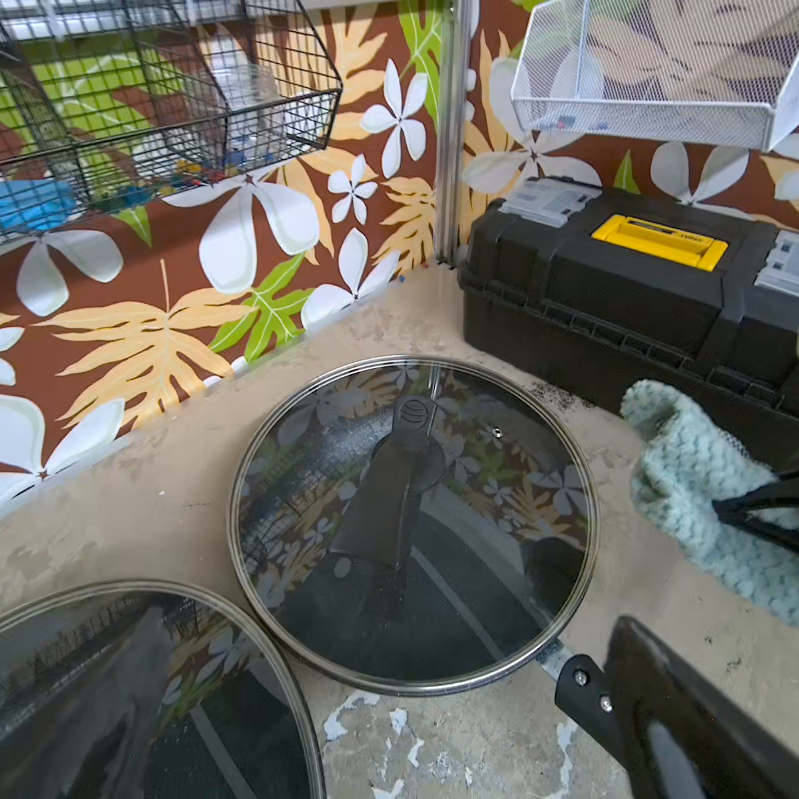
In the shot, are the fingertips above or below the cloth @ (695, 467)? below
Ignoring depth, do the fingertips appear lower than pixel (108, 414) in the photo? yes
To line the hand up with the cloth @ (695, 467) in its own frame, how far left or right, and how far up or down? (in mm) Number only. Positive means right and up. 168, -58
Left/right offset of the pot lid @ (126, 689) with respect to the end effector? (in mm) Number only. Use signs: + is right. -48
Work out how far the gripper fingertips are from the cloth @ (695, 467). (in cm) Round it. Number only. 23
